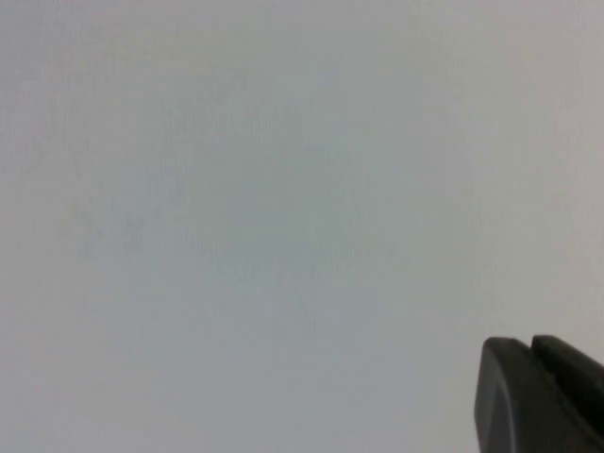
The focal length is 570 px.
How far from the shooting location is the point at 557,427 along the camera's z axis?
8.0cm

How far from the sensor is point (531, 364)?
0.098 metres
